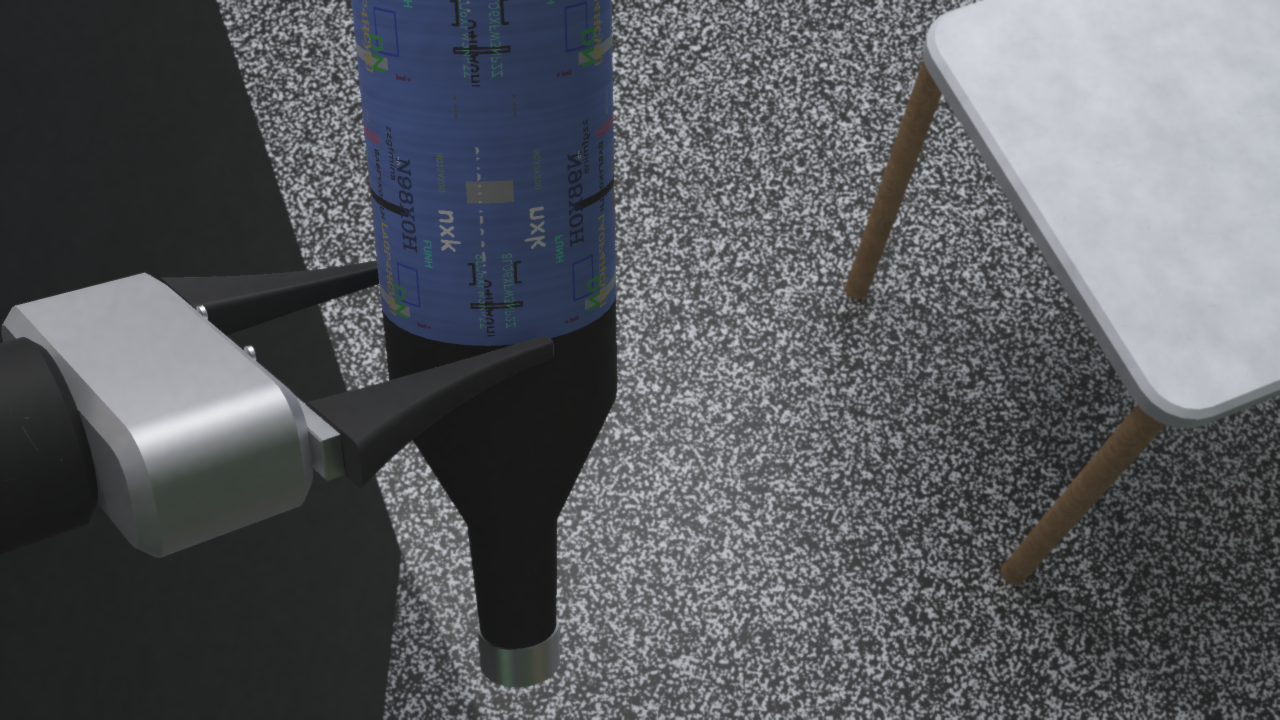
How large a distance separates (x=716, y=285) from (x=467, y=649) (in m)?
0.52

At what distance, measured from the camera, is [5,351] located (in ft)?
1.21

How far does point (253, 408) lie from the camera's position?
361 mm

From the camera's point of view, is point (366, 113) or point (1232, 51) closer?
point (366, 113)

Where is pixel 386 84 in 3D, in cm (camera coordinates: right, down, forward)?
(-7.2, -7.8, 40.1)

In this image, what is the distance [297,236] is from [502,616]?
126.4 centimetres

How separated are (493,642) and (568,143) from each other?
0.646 feet

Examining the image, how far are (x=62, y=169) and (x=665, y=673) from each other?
104.1 cm

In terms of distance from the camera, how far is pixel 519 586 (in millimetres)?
496

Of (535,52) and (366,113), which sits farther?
(366,113)

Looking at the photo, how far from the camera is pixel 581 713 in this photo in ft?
4.76

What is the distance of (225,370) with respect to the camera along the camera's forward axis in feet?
1.23

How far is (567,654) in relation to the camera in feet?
4.84

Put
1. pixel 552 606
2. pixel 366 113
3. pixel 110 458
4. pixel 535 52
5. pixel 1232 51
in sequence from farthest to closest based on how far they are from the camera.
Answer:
pixel 1232 51, pixel 552 606, pixel 366 113, pixel 535 52, pixel 110 458

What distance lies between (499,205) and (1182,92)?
102.0 centimetres

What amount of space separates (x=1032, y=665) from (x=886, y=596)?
166 millimetres

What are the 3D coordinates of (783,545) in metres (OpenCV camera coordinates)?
(0.156, 0.202, 1.540)

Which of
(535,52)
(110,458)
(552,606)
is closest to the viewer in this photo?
(110,458)

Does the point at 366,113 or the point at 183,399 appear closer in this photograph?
the point at 183,399

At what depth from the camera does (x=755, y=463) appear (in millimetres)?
1582

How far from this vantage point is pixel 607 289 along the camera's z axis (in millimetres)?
446

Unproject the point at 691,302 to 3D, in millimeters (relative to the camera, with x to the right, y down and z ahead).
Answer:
(61, -68, 1672)

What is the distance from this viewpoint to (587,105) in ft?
1.35
